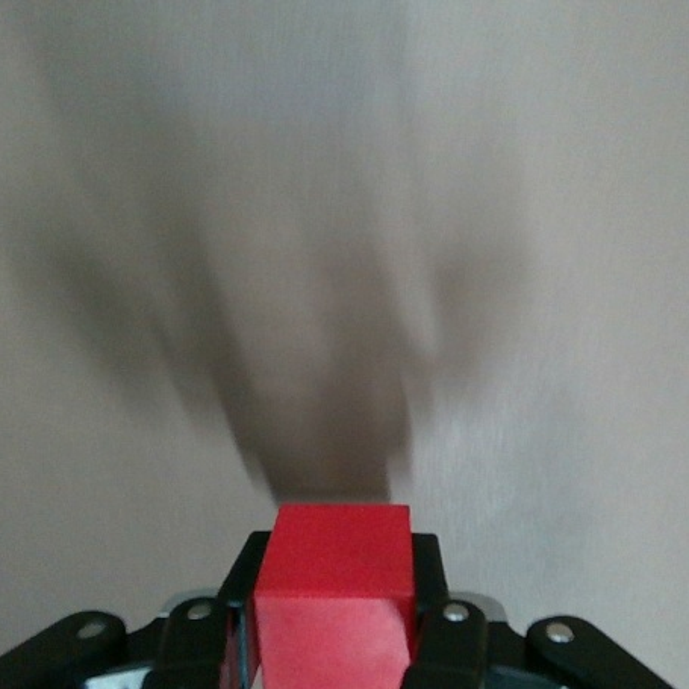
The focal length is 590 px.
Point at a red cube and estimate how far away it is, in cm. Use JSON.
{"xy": [336, 586], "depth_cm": 12.9}
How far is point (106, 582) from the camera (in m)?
0.207
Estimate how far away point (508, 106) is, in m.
0.146
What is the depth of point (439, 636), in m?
0.108
